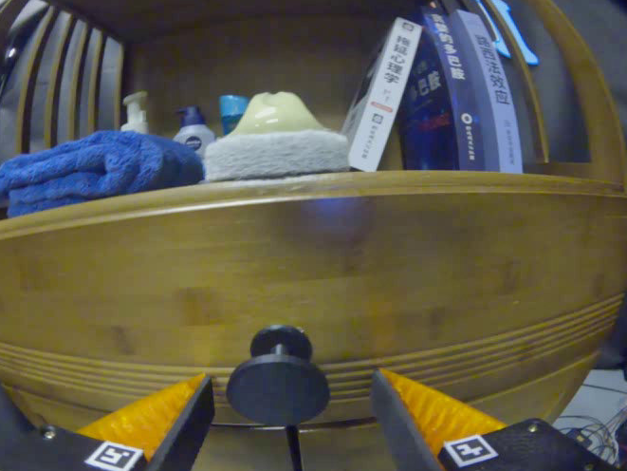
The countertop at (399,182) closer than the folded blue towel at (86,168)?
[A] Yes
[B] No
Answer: [A]
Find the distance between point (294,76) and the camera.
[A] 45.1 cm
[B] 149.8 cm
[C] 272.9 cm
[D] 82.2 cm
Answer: [A]
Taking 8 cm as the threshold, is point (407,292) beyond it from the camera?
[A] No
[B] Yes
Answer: [B]
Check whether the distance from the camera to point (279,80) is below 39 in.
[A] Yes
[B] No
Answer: [A]
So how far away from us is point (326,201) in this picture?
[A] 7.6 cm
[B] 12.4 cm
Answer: [B]
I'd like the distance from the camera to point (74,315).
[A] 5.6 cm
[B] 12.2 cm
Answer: [B]
